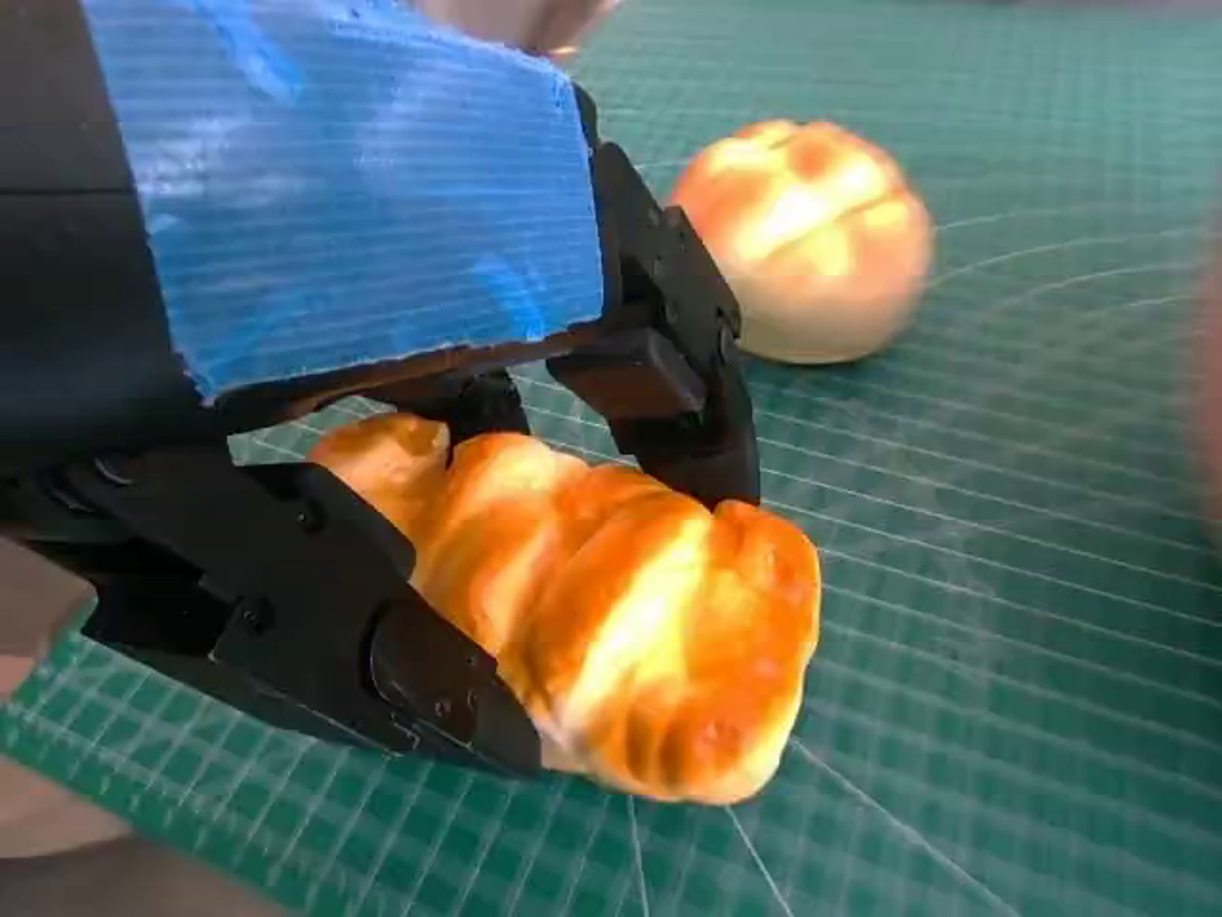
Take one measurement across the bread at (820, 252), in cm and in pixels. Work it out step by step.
True span: about 6.9 cm
Edge pixels: (758, 125), (870, 352)
Span in the image = sqrt((870 - 758)^2 + (352 - 125)^2) = 253 px
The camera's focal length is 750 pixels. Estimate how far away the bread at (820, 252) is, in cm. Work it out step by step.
Distance from the camera = focal length * true span / span in the image = 750 * 6.9 / 253 = 20.5 cm
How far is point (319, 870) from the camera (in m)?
0.147
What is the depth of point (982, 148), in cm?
27.8
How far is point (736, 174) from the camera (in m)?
0.193
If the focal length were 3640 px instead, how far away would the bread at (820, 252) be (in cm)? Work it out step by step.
Distance from the camera = focal length * true span / span in the image = 3640 * 6.9 / 253 = 99.3 cm
